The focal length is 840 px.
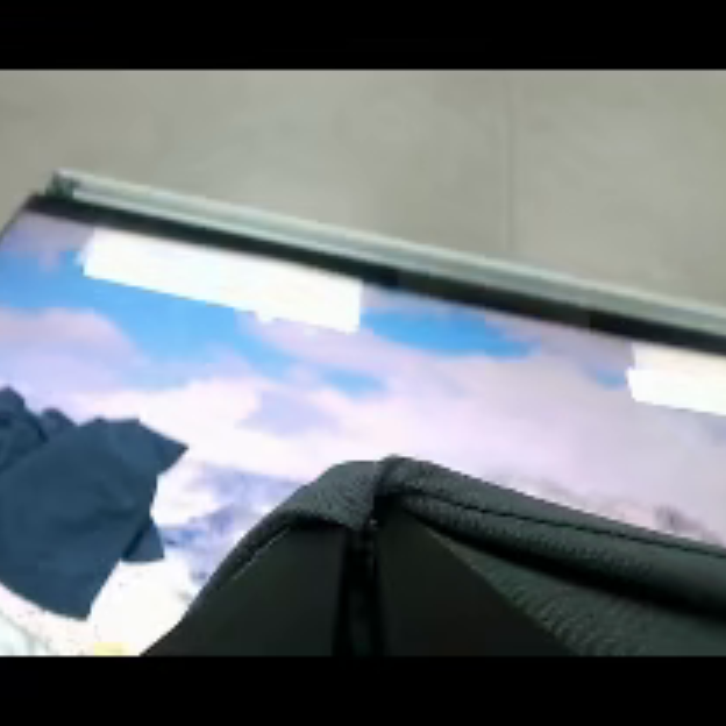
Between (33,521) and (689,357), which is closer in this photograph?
(33,521)

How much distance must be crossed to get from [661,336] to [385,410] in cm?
42.9

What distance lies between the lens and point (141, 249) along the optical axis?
3.596 ft

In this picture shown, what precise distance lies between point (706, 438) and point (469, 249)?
0.415 meters

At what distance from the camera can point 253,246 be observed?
1.148m

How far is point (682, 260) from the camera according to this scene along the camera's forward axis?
118.2 cm

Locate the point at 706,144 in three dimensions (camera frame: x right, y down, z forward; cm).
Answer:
(44.3, -28.2, 109.5)

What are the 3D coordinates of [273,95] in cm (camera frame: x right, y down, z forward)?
(-12.2, -36.8, 115.7)

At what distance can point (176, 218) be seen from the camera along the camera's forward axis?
117.2 cm

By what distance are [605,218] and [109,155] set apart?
72.0 cm

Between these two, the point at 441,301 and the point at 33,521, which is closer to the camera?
the point at 33,521

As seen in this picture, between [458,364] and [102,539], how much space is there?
484 millimetres

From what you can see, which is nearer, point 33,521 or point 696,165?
point 33,521

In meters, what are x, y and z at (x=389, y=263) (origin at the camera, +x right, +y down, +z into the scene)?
(0.036, -0.139, 1.172)

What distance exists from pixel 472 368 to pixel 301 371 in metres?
0.217

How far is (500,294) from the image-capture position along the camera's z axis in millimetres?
1168

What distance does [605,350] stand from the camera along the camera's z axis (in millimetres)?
1116

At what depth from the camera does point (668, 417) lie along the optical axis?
104.4 cm

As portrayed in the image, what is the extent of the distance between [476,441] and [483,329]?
0.643 ft

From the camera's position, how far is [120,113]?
1.204 m

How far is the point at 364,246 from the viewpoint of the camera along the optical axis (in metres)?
1.187
